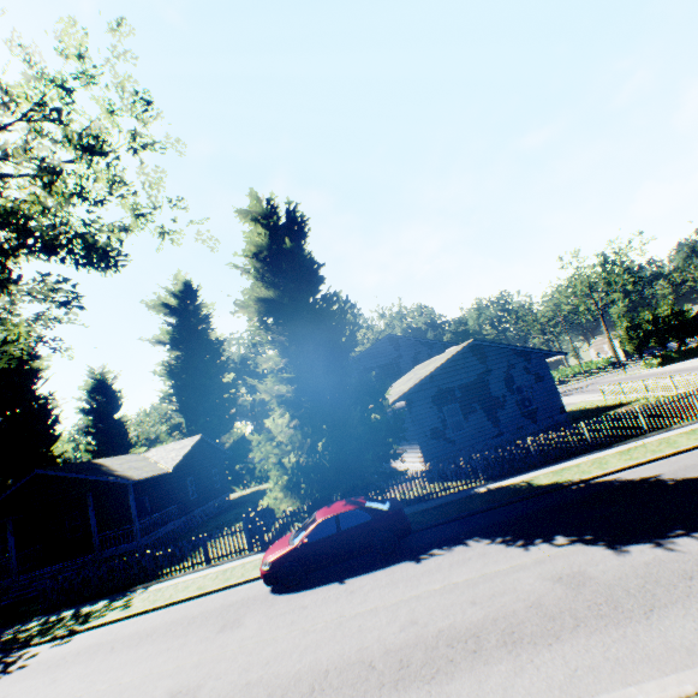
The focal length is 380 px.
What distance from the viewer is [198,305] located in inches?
1734

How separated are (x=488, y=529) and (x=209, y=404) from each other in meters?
33.8

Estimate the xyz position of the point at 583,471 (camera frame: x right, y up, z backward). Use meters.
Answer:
(8.50, -4.46, -14.17)

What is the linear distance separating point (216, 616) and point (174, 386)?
31.3 metres

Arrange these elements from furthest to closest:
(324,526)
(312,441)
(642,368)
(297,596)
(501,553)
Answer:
(642,368) > (312,441) > (324,526) > (297,596) > (501,553)

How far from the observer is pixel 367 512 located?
40.3 feet

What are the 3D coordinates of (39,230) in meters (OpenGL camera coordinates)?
(-5.70, 2.18, -6.96)

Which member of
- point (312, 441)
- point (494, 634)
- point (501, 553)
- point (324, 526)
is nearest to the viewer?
point (494, 634)

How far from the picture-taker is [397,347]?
3270 cm

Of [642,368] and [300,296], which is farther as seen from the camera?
[642,368]

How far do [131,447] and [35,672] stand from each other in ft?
115

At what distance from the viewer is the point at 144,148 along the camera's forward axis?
32.2 ft

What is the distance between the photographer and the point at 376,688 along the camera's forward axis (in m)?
6.33

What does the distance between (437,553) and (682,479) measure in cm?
723

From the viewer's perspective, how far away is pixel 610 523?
31.8 ft

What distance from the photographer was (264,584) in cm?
1259

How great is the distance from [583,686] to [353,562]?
7.84 metres

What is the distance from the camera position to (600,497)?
11.5 metres

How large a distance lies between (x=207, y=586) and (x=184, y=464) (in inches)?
718

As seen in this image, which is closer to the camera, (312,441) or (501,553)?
(501,553)

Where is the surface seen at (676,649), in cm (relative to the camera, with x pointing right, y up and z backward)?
(448, -411, -540)

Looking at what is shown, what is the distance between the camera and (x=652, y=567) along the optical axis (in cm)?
738

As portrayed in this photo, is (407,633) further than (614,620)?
Yes
